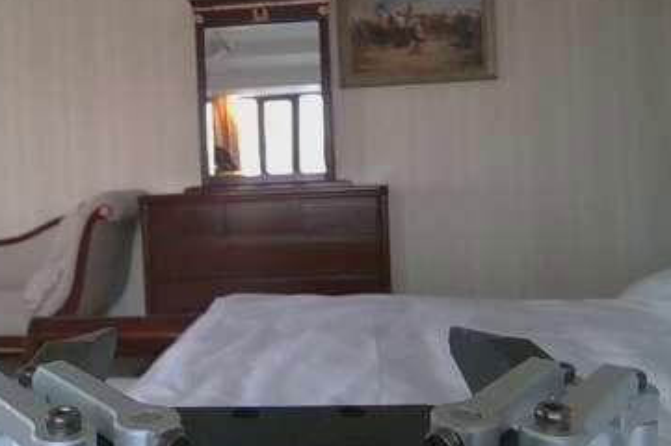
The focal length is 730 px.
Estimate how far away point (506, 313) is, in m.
1.582
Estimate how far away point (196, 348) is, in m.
1.426
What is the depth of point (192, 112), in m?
3.901
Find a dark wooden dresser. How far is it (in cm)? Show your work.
Location: (302, 238)
Edges: (144, 255), (387, 239)
Size in pixels = √((387 − 144)² + (255 − 239)²) = 244 px
Physical size ≈ 113.1 cm
Distance = focal length × physical size ÷ size in pixels = 730 × 113.1 ÷ 244 = 338.4 cm
